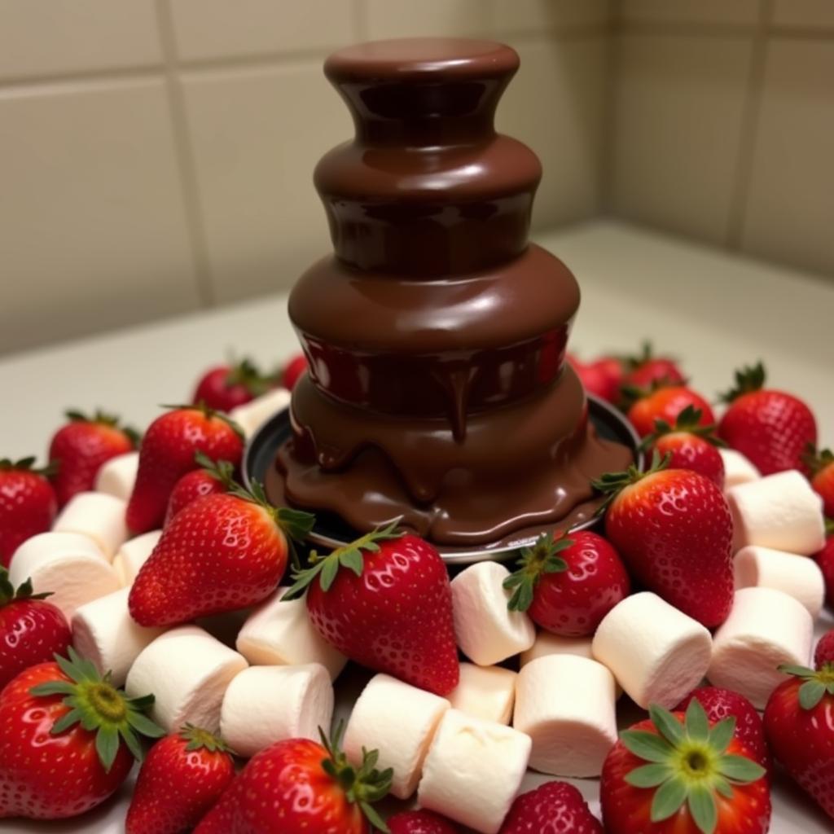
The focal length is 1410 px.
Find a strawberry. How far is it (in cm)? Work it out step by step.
Location: (216, 557)
Endpoints: (131, 611), (300, 511)
Size in the image = √((300 − 131)² + (611 − 511)²) = 196 px
Physical size ≈ 5.1 cm
Distance = focal length × physical size ÷ size in the image = 1410 × 5.1 ÷ 196 = 36.7 cm
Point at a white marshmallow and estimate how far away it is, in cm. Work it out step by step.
Location: (394, 729)
Endpoints: (389, 675), (400, 798)
Size in the image = √((400 − 389)² + (798 − 675)²) = 123 px
Physical size ≈ 3.0 cm
Distance = focal length × physical size ÷ size in the image = 1410 × 3.0 ÷ 123 = 34.4 cm
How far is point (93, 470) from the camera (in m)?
0.459
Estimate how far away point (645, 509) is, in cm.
36.6
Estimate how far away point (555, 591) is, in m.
0.361
